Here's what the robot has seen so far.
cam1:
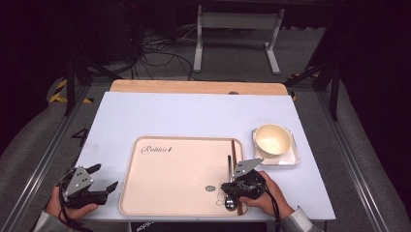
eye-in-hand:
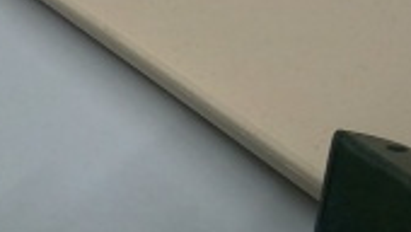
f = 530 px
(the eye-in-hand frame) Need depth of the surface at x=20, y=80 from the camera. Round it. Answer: The estimated depth of the surface at x=20, y=80 from the camera is 17 centimeters.
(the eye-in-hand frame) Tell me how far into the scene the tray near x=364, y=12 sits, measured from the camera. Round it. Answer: The depth of the tray near x=364, y=12 is 19 centimeters.
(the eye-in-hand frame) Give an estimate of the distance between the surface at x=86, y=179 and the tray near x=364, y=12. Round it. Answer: As the crow flies, the surface at x=86, y=179 to the tray near x=364, y=12 is 10 centimeters.
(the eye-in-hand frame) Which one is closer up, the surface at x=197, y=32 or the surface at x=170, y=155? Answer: The surface at x=197, y=32 and the surface at x=170, y=155 differ in depth, and the closer of them is the surface at x=170, y=155.
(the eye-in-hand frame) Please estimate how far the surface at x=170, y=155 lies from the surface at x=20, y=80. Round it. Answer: The surface at x=170, y=155 and the surface at x=20, y=80 are 6 centimeters apart.
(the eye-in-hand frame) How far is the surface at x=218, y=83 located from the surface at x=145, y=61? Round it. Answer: As the crow flies, the surface at x=218, y=83 to the surface at x=145, y=61 is 2 centimeters.
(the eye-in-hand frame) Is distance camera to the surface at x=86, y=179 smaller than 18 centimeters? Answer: yes
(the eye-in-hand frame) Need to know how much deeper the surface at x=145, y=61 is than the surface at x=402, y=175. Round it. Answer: The surface at x=145, y=61 is farther from the camera than the surface at x=402, y=175 by 7 centimeters.
